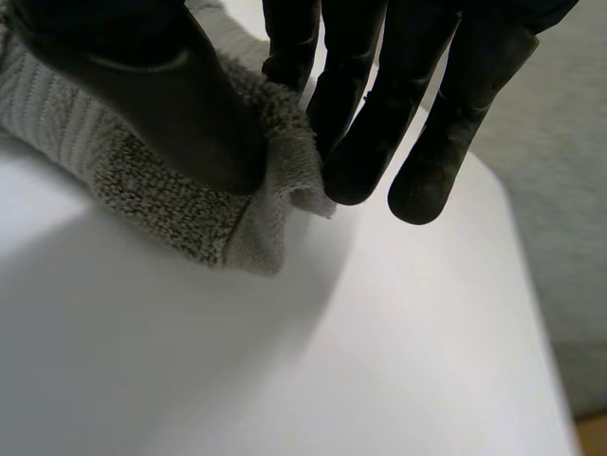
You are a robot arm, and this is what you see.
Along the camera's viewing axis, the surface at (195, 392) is 137 mm out.
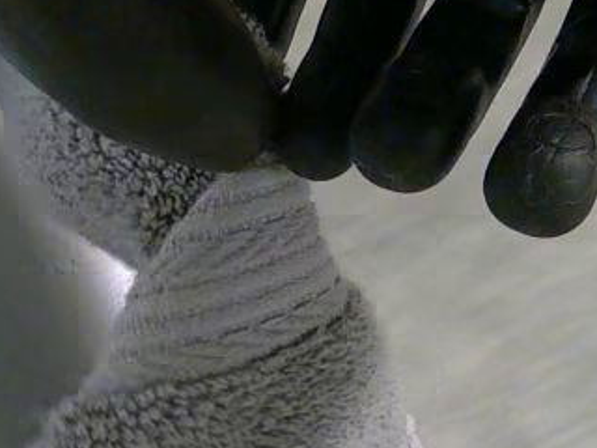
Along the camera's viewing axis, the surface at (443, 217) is 588 mm out.
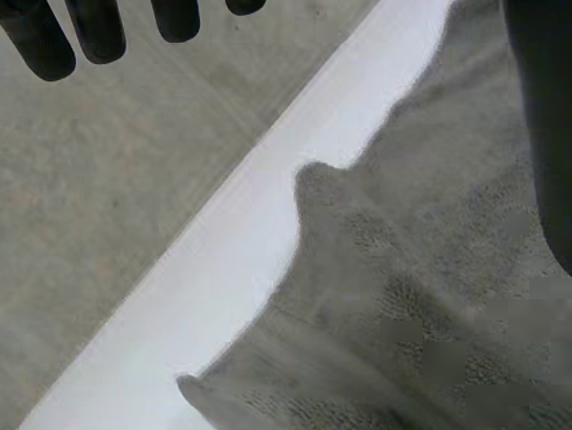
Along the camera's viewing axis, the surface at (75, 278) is 708 mm out.
